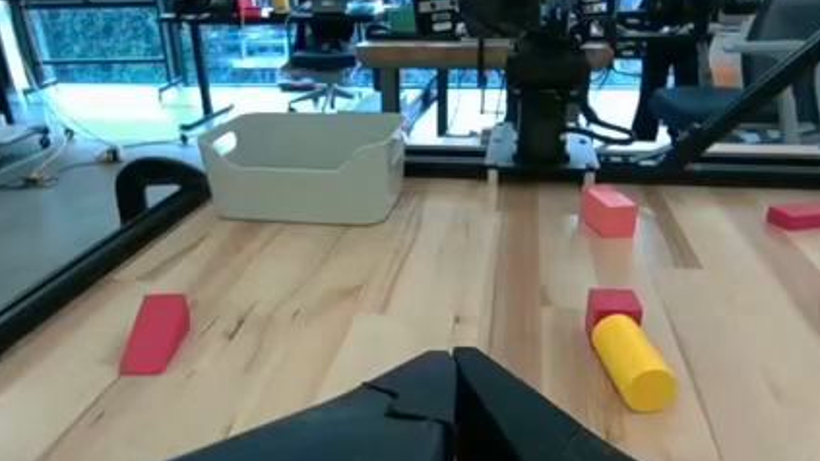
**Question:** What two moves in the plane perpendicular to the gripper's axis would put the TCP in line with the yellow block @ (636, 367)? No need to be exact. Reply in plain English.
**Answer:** The in-plane displacement from the gripper axis to the yellow block @ (636, 367) amounts to 13 centimeters right and 12 centimeters down.

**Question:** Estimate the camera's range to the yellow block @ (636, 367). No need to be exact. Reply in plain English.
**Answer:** From the lens, the yellow block @ (636, 367) is about 35 centimeters away.

